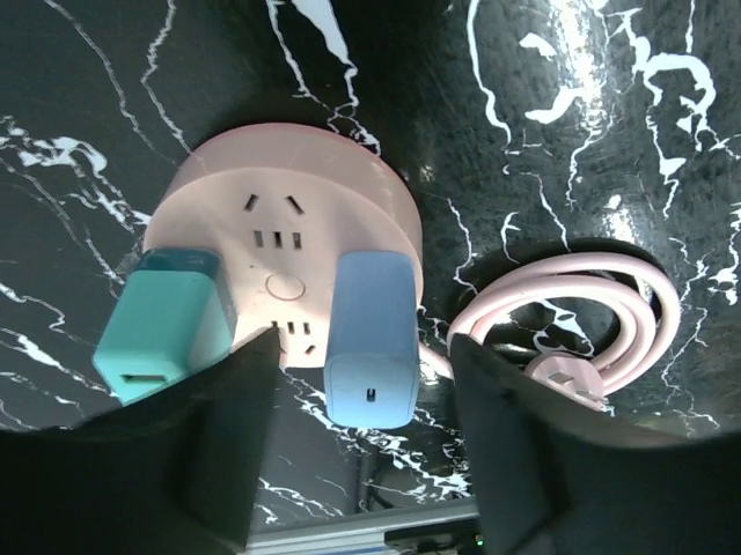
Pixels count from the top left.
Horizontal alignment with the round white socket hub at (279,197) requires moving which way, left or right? left
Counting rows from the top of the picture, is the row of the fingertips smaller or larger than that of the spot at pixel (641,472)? The row number is smaller for the fingertips.
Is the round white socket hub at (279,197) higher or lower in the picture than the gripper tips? In the picture, the round white socket hub at (279,197) appears higher than the gripper tips.
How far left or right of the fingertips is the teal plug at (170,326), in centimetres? 5.5 cm to the left.
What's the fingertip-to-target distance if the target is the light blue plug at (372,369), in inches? About 0.9 in straight-line.
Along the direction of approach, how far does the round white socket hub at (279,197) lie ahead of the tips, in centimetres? That'd be 2.5 cm.
